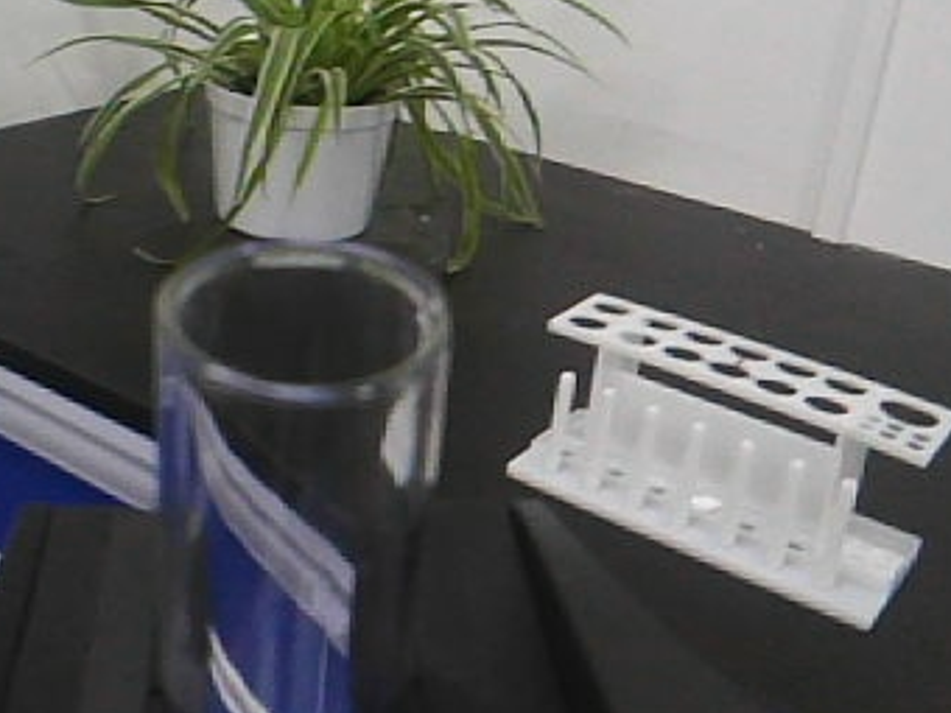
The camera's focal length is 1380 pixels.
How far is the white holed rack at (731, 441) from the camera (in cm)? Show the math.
Actual size ≈ 13.5 cm
Edges: (691, 554), (767, 344)
Size in the image = √((767 − 691)² + (554 − 344)²) = 223 px
Depth = focal length × actual size ÷ size in the image = 1380 × 13.5 ÷ 223 = 83.5 cm
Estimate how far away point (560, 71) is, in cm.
145.8
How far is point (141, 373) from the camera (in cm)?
93.7
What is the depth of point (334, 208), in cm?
118.2
